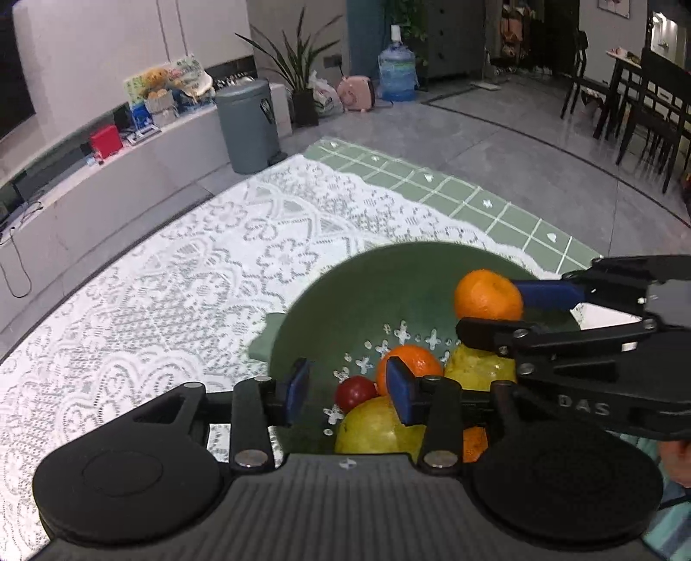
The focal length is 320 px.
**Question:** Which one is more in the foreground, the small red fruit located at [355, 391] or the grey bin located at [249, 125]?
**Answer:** The small red fruit is nearer the lens.

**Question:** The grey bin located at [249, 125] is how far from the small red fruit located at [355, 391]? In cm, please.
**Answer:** Looks like 134 centimeters.

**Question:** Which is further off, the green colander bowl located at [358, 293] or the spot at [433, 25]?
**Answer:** Farther: the spot at [433, 25]

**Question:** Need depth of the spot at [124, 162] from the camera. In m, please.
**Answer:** Its depth is about 1.06 meters.

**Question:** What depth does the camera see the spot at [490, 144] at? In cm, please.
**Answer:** Depth: 150 centimeters.

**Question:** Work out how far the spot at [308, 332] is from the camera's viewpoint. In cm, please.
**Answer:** 21 centimeters, roughly.

